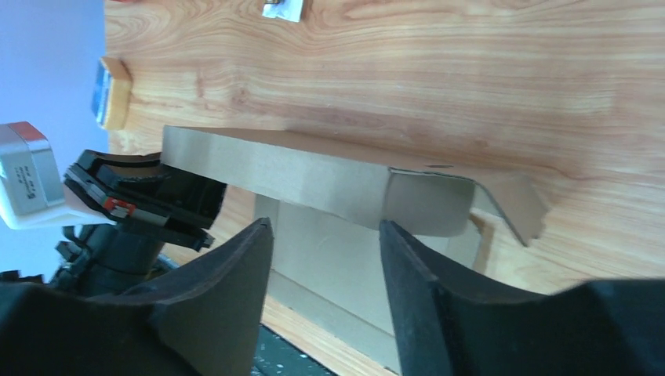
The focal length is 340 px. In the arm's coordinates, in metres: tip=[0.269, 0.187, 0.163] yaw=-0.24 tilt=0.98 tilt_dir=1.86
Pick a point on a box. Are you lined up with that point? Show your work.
Box: pixel (331, 186)
Going straight down, the gripper lands at: (345, 218)
Offset right in the picture ≈ -0.009 m
Offset up in the picture ≈ 0.016 m
Picture right, in the arm's axes = (cos(yaw), sin(yaw)) = (cos(-0.24), sin(-0.24)) = (0.971, -0.238)
Picture up, in the arm's axes = (-sin(yaw), cos(yaw)) = (0.238, 0.971)
Move = offset right × picture right + offset up × picture up = -0.009 × (0.971, -0.238) + 0.016 × (0.238, 0.971) = (-0.005, 0.018) m
New position = tip + move = (0.269, 0.187) + (-0.005, 0.018) = (0.264, 0.205) m
Distance to move = √((-0.005)² + 0.018²) = 0.019 m
Lined up (within 0.02 m)? 0.019 < 0.02, so yes
